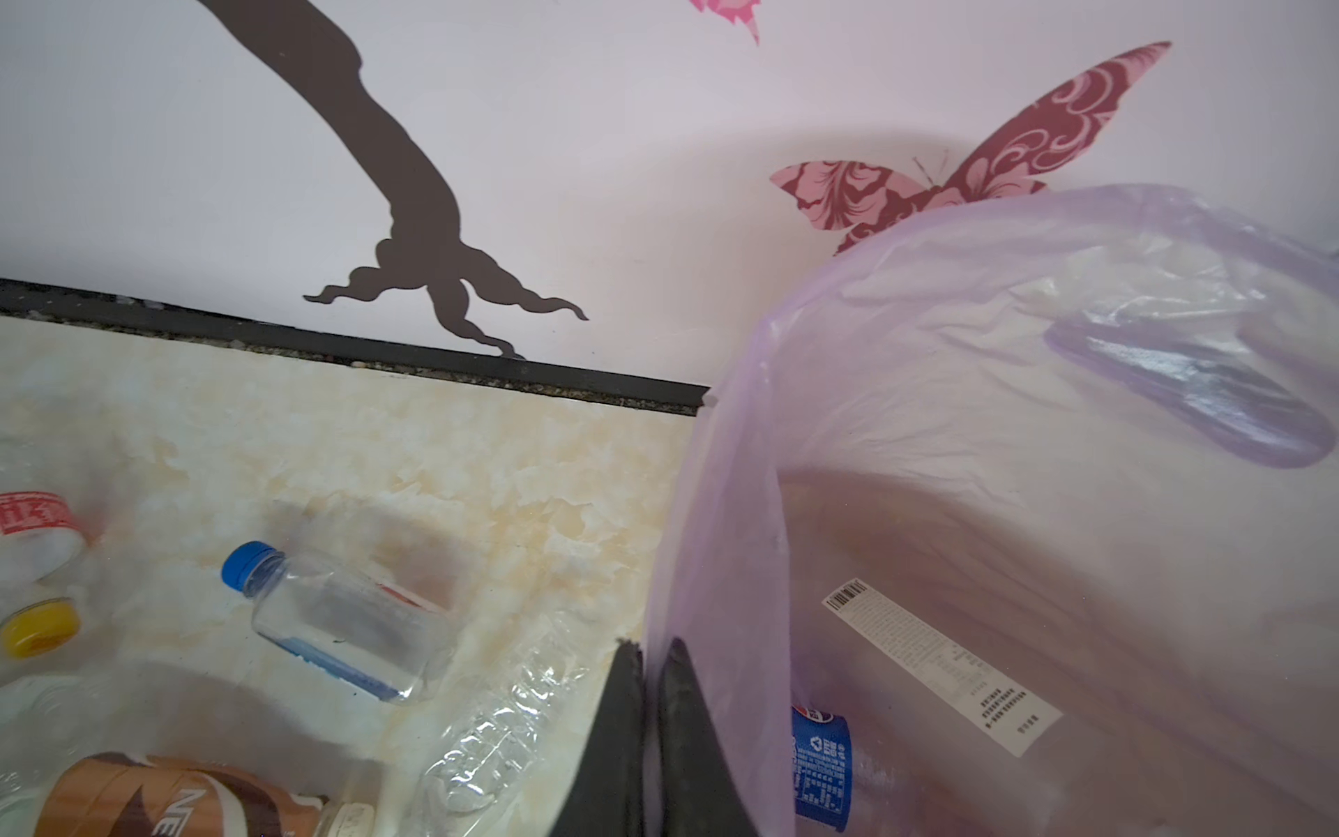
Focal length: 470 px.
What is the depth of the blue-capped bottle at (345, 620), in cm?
30.9
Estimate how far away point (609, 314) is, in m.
0.41
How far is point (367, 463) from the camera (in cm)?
39.2
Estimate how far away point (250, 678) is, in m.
0.33
